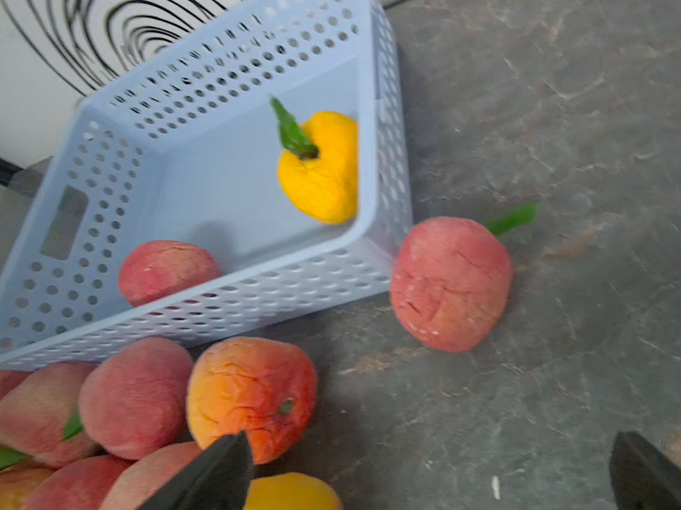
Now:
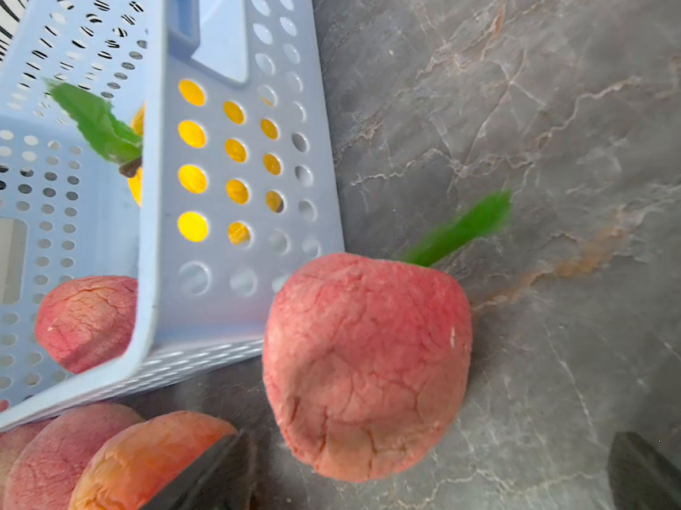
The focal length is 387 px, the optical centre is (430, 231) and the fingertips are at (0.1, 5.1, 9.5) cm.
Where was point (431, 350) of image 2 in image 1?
[501, 264]
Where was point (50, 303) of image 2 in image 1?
[142, 252]
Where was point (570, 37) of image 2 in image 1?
[568, 140]
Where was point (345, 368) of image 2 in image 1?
[462, 260]
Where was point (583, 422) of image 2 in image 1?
[568, 329]
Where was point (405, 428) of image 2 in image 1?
[482, 305]
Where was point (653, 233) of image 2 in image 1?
[607, 235]
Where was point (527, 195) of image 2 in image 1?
[541, 213]
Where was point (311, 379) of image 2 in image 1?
[441, 265]
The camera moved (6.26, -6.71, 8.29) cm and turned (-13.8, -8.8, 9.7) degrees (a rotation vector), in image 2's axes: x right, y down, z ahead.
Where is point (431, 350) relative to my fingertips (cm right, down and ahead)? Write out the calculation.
Same point in image 1: (501, 264)
Lens distortion: small
With the camera's turn undone = (501, 264) rotated by (13.8, 8.8, -9.7) degrees = (563, 151)
Parallax in y = 151 - 350 = -199 px
Pixels from centre = 151 - 231 = -80 px
Depth = (focal length · move down - pixels from centre · move ahead) / parallax = (387 · (-6.71) - (-80) · 8.29) / (-199) = (-2596.77 - (-663.2)) / (-199) = -1933.57 / (-199) = 9.7 cm
Right of the camera ≈ 0.0 cm
Down from the camera ≈ 2.8 cm
Offset = (right, down, depth) - fingertips = (0.0, 2.8, 9.7) - (0.1, 5.1, 9.5) = (-0.1, -2.3, 0.2) cm
If I closed now, would that point be between the fingertips? no
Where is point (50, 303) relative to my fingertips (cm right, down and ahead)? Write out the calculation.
Same point in image 1: (142, 252)
Lens distortion: small
With the camera's turn undone = (142, 252) rotated by (13.8, 8.8, -9.7) degrees = (224, 200)
Parallax in x = 224 - 50 = 174 px
Pixels from centre = 224 - 430 = -206 px
Depth = (focal length · move right - pixels from centre · move ahead) / parallax = (387 · 6.26 - (-206) · 8.29) / 174 = (2422.62 - (-1707.74)) / 174 = 4130.36 / 174 = 23.7 cm
Right of the camera ≈ -23.3 cm
Down from the camera ≈ 4.2 cm
Offset = (right, down, depth) - fingertips = (-23.3, 4.2, 23.7) - (0.1, 5.1, 9.5) = (-23.4, -0.9, 14.2) cm
If I closed now, would that point be between the fingertips? no
